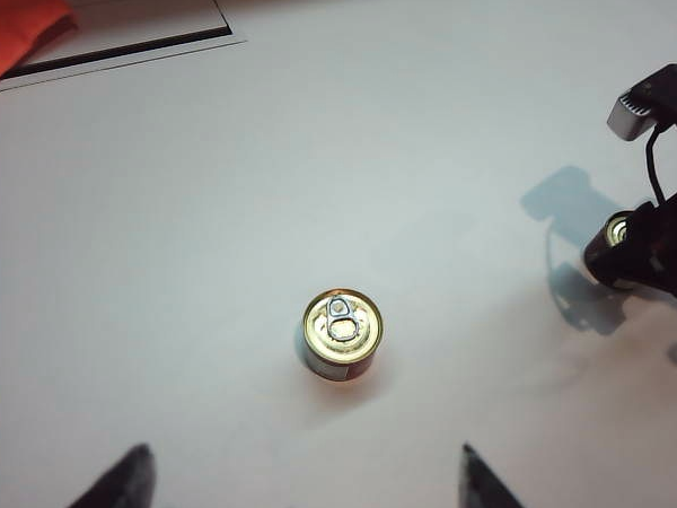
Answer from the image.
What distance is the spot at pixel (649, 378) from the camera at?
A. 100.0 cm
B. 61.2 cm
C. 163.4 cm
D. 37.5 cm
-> D. 37.5 cm
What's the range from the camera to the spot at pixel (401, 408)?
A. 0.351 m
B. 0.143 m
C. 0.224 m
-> A. 0.351 m
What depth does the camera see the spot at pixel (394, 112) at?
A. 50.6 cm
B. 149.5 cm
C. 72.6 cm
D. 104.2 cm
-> A. 50.6 cm
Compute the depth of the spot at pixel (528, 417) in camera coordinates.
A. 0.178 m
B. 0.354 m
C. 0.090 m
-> B. 0.354 m
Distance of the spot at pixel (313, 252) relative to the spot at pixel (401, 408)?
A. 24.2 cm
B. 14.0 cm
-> B. 14.0 cm
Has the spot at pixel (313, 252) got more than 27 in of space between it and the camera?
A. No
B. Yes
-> A. No
